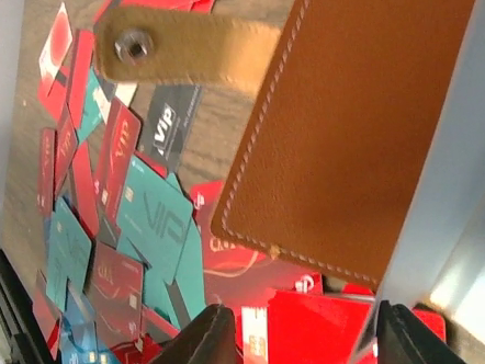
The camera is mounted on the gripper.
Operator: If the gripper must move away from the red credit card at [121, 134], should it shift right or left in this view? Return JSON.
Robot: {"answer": "right"}
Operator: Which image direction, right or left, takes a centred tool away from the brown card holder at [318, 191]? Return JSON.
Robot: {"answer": "left"}
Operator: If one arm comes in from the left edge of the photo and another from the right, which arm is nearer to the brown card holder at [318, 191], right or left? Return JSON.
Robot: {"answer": "right"}
